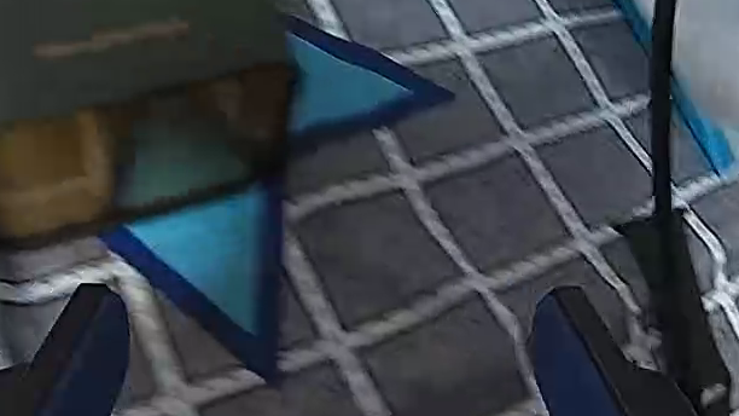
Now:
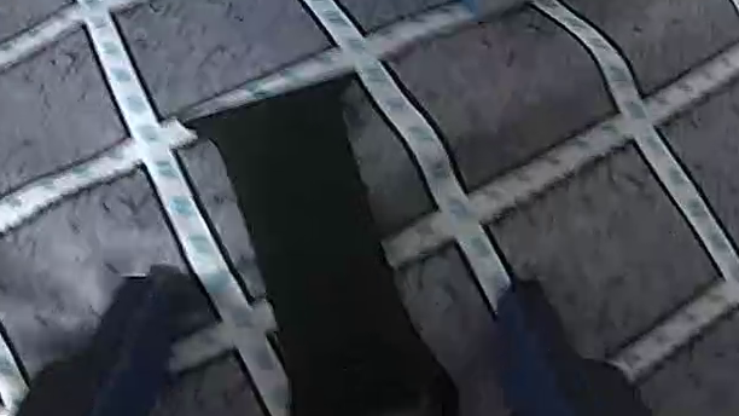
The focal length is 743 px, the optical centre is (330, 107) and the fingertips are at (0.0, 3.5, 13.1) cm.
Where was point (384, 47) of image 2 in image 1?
[686, 195]
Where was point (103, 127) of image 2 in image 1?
[552, 226]
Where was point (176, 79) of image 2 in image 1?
[588, 200]
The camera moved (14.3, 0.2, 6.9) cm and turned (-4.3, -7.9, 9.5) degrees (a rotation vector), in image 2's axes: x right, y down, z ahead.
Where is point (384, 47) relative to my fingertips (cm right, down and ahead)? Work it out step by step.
Same point in image 1: (686, 195)
Lens distortion: too large to triangulate
Estimated depth ≈ 14.5 cm
Right of the camera = (x - centre x) · depth / focal length = (384 - 330) · 14.5 / 743 = 1.1 cm
Down from the camera = (y - centre y) · depth / focal length = (47 - 107) · 14.5 / 743 = -1.2 cm
Offset = (right, down, depth) - fingertips = (1.1, -1.2, 14.5) - (0.0, 3.5, 13.1) = (1.1, -4.7, 1.4) cm
Is that point where the fingertips would close? no
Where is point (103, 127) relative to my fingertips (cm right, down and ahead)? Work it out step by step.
Same point in image 1: (552, 226)
Lens distortion: small
Without the rotation = (552, 226) rotated by (4.3, 7.9, -9.5) degrees = (680, 126)
Disparity in x = 680 - 103 = 577 px
Pixels from centre = 680 - 330 = 350 px
Depth = (focal length · move right - pixels from centre · move ahead) / disparity = (743 · 14.3 - 350 · 6.9) / 577 = (10624.9 - 2415) / 577 = 8209.9 / 577 = 14.2 cm
Right of the camera ≈ -4.5 cm
Down from the camera ≈ 0.4 cm
Offset = (right, down, depth) - fingertips = (-4.5, 0.4, 14.2) - (0.0, 3.5, 13.1) = (-4.5, -3.1, 1.1) cm
Is that point where the fingertips would close? no
